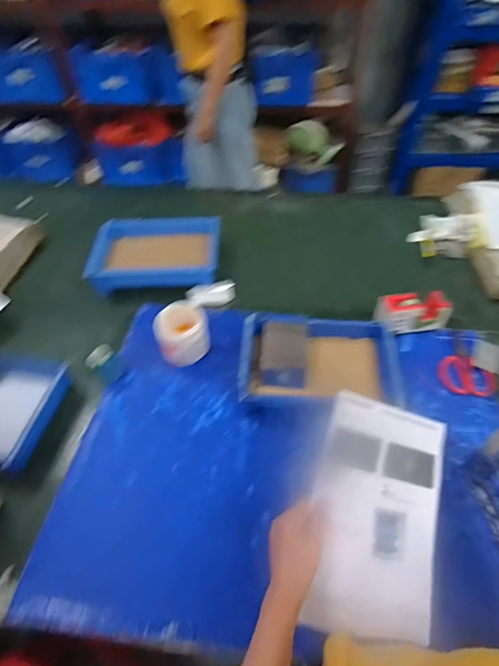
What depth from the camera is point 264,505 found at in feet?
2.13

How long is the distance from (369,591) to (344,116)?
2.13 m

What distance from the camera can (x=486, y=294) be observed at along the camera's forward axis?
93.6cm

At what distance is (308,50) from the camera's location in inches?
70.49

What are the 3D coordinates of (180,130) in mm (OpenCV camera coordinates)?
(-402, -1179, 2207)

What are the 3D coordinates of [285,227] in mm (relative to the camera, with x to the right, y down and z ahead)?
(99, -291, 1049)

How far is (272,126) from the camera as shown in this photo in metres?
2.05

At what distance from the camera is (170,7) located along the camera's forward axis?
1.29 m

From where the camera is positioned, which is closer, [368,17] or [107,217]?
[107,217]

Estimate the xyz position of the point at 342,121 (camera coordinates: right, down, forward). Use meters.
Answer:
(0.498, -1.134, 2.033)

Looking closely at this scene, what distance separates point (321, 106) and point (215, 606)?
2159mm

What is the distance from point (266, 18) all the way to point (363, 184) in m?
1.01

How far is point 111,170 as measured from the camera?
93.15 inches

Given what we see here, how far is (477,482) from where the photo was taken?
2.178ft

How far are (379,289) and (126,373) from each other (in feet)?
2.18

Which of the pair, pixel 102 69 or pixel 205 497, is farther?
pixel 102 69

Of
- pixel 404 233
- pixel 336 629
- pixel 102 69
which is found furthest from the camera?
pixel 102 69

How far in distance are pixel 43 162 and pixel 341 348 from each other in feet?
7.45

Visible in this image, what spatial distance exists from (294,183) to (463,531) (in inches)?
81.55

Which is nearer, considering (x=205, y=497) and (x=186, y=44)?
(x=205, y=497)

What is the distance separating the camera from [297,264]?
3.362ft

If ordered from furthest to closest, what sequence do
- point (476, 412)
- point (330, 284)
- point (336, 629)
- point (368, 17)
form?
point (368, 17), point (330, 284), point (476, 412), point (336, 629)

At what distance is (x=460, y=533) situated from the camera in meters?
0.62
